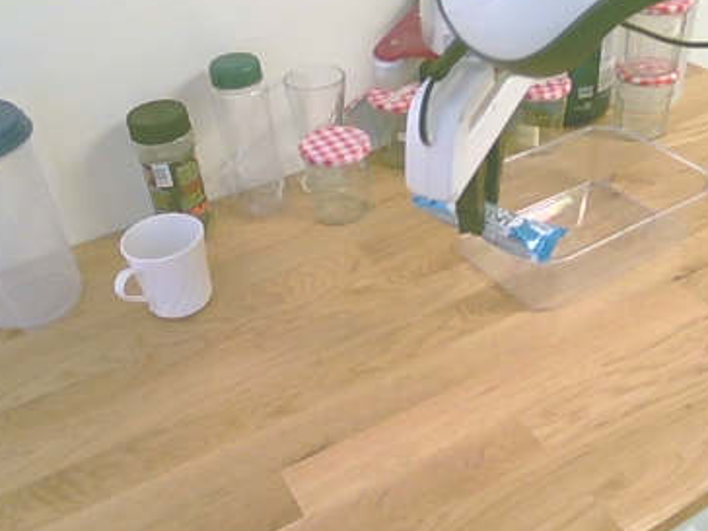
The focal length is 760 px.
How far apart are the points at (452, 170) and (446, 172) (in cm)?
0.4
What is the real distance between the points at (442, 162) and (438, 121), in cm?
2.8
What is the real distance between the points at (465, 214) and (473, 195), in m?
0.03
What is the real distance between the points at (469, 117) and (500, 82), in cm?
5.9
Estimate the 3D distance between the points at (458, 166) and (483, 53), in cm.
12.9
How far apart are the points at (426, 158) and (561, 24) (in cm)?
16.7
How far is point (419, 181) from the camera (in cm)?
51.4
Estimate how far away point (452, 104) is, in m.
0.48
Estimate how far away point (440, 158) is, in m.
0.49
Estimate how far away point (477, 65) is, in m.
0.51
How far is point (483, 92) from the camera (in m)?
0.51
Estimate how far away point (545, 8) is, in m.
0.34
